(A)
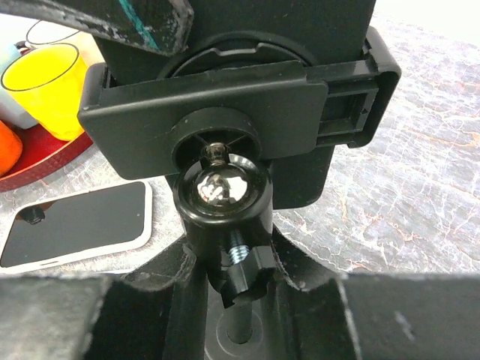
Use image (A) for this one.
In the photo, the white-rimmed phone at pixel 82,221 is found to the left of the gripper.
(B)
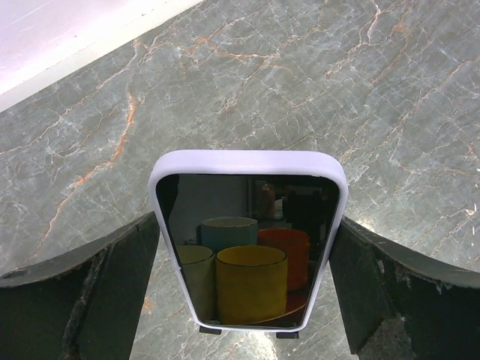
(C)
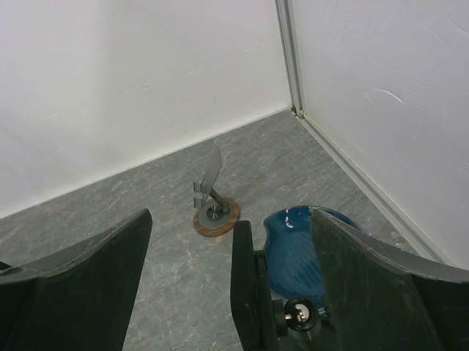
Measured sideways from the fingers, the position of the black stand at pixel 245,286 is 1.0 centimeters to the right.
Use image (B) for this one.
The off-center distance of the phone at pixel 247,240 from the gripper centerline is 0.3 centimeters to the right.
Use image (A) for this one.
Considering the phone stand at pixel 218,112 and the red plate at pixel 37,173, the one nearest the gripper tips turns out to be the phone stand.
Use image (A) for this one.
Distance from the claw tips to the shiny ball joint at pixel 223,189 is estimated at 7.1 centimeters.
